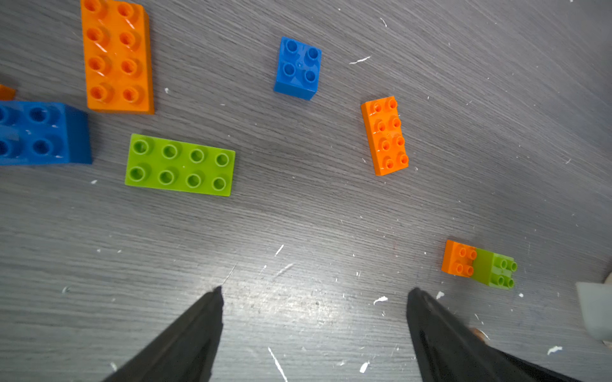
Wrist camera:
Operator: Tell me how much farther the gripper must advance to line up with the loose lego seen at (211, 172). I need it in cm. Digits only.
Robot: 7.6
Operator: How far is the broad orange oblong brick seen at (117, 56) from the end of the gripper fingers? I need it in cm. Digits only.
Robot: 17.7
Operator: gap between jaw tips and the lime oblong brick seen at (180, 164)? I need it in cm. Digits only.
Robot: 11.9
Operator: need to line the fingers up with the loose lego, which way, left or right?
Robot: left
Operator: What is the lateral distance, with direction, from the gripper tips to the blue square brick seen at (298, 67)? I need it in cm.
Robot: left 0.9
Operator: How far is it, along the gripper's heading, from the fingertips to the blue square brick seen at (298, 67)? I need it in cm. Digits only.
Robot: 11.6
